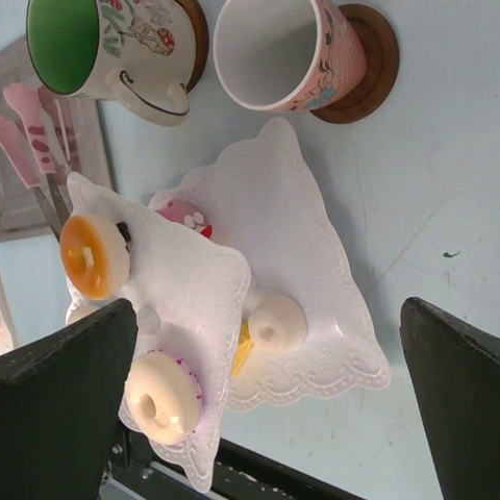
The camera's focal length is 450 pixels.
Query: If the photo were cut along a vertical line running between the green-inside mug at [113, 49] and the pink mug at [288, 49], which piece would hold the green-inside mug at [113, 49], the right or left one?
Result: left
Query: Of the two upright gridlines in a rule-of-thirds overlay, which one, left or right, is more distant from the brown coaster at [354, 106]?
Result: left
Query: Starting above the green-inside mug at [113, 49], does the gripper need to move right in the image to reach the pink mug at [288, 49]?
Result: yes
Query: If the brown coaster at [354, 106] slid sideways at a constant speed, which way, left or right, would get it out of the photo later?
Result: left
